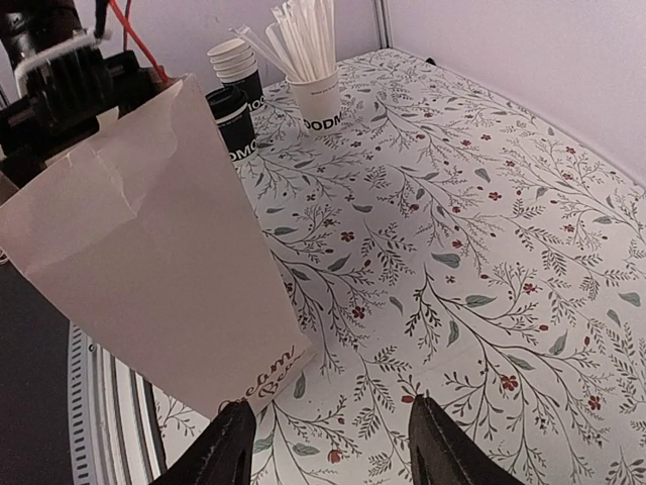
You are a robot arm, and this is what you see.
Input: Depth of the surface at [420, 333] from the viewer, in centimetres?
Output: The surface at [420, 333] sits about 31.1 centimetres away.
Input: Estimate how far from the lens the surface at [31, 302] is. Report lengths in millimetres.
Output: Depth: 450 millimetres.
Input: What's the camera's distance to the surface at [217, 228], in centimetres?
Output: It's 17.2 centimetres away.
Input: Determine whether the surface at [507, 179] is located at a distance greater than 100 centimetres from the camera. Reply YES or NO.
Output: NO.
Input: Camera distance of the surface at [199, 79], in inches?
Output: The depth is 30.0 inches.
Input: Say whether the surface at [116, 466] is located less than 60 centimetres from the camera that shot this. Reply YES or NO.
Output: YES.
